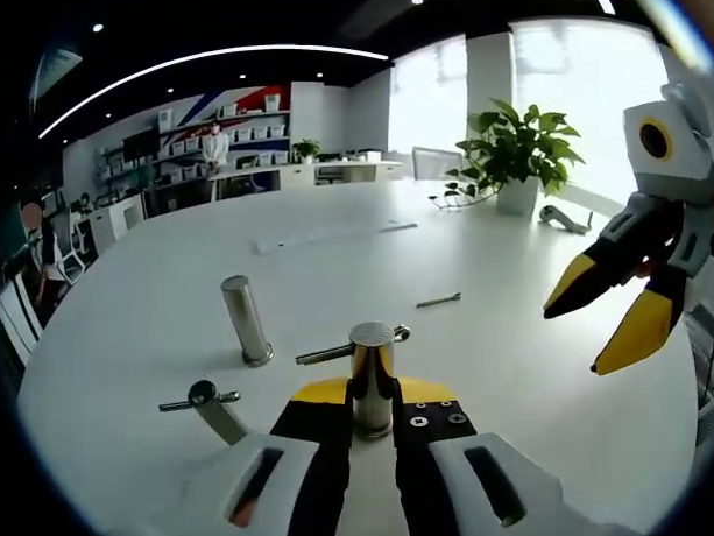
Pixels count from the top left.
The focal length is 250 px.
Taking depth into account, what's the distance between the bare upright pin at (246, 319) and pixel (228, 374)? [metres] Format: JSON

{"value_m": 0.049}

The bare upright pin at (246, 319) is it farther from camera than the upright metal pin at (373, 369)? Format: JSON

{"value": true}

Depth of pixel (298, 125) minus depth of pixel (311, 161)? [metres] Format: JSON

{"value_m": 1.474}

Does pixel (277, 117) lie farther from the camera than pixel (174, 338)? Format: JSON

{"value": true}

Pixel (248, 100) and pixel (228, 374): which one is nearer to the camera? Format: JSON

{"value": "pixel (228, 374)"}

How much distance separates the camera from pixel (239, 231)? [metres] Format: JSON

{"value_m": 0.448}

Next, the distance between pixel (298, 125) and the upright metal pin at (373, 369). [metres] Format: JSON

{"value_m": 5.551}

